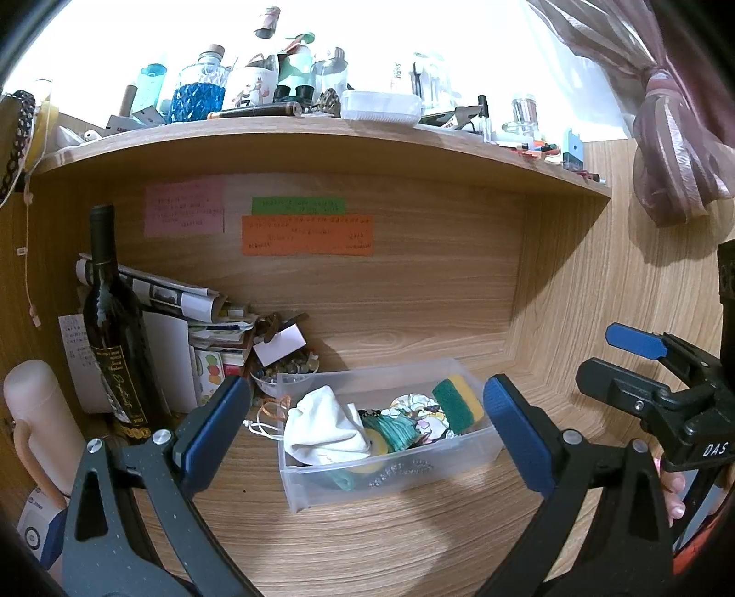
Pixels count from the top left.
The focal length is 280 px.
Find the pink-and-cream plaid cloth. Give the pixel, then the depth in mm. no pink-and-cream plaid cloth in this image
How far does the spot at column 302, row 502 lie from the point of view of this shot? 220 mm
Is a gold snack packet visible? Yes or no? no
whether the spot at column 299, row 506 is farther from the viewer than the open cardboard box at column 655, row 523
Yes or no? not in the image
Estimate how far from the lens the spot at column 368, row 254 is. 453 mm
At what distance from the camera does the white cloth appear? 216 mm
